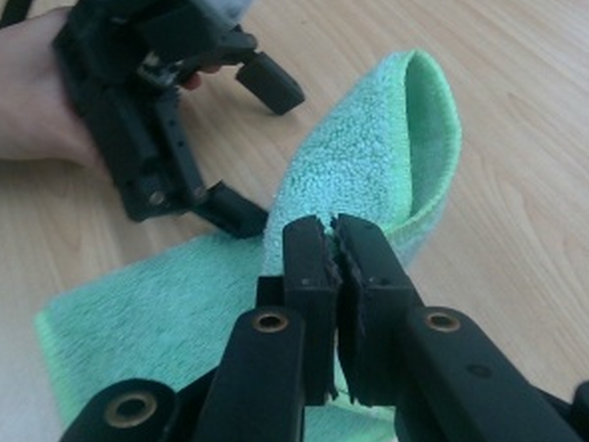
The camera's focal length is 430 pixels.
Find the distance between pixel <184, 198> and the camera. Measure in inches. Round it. 8 inches
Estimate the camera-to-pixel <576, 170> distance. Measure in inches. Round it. 10 inches
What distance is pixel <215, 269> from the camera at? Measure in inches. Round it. 9 inches
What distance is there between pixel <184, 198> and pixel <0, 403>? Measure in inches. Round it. 5 inches
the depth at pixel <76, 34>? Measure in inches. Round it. 7 inches
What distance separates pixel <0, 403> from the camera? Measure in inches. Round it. 8 inches
